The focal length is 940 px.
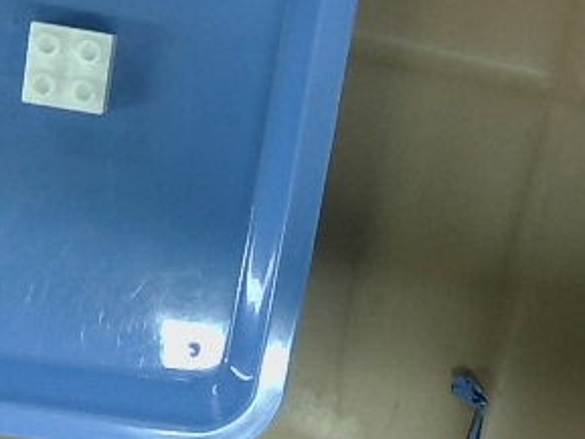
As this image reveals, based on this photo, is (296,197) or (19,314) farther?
(19,314)

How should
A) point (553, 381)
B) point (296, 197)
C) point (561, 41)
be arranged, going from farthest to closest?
1. point (553, 381)
2. point (561, 41)
3. point (296, 197)

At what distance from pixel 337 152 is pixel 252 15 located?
0.225ft

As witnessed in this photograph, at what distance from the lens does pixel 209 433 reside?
1.286ft

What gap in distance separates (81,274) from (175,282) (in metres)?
0.040

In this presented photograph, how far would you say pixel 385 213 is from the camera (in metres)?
0.411

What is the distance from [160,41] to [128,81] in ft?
0.071

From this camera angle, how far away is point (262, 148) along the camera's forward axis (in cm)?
40.0

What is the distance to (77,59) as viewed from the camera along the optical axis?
36.8 centimetres

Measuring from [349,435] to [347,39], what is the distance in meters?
0.181

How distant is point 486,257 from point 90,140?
0.181 meters

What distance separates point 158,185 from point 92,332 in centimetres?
7.2

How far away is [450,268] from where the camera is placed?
1.374ft

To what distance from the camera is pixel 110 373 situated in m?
0.413

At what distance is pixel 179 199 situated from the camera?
0.402 meters

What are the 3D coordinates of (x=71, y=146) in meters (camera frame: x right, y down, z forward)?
(-0.093, -0.031, 0.394)

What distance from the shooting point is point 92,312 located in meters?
0.409

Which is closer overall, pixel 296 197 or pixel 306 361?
pixel 296 197

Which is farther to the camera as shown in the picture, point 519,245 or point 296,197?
point 519,245

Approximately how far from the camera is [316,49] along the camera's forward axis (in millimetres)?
367

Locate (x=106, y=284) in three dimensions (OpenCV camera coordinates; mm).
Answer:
(-81, 28, 407)

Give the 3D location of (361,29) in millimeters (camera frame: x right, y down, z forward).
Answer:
(29, -80, 395)

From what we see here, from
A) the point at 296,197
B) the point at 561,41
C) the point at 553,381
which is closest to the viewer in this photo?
the point at 296,197
